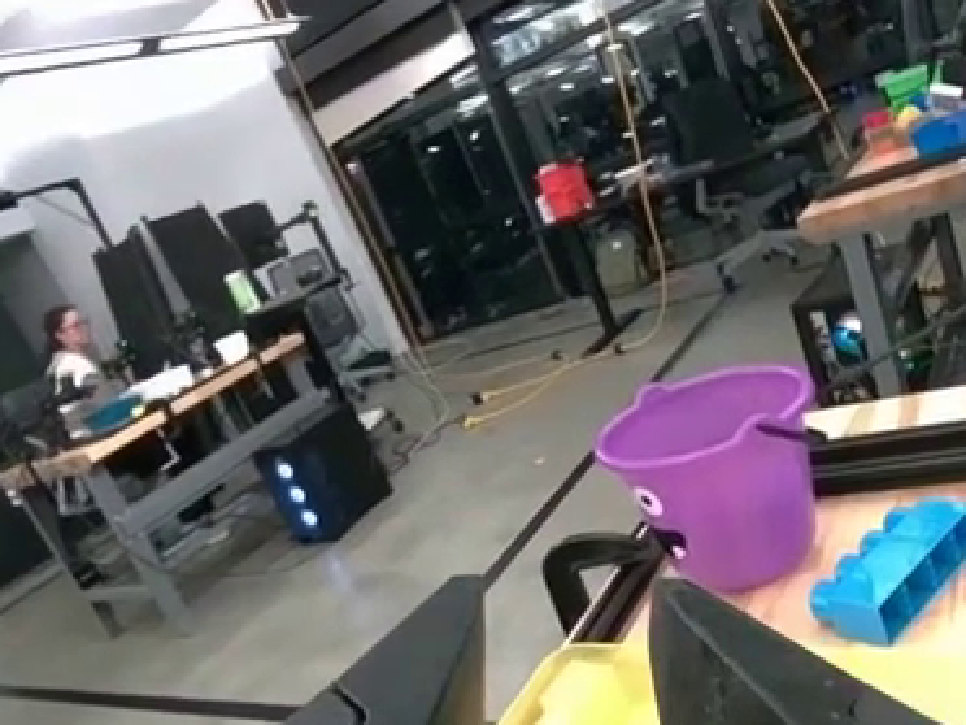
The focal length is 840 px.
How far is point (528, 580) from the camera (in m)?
2.745
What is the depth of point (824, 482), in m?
0.728
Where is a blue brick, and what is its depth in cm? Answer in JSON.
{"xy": [889, 580], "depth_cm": 53.9}
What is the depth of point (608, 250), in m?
5.347
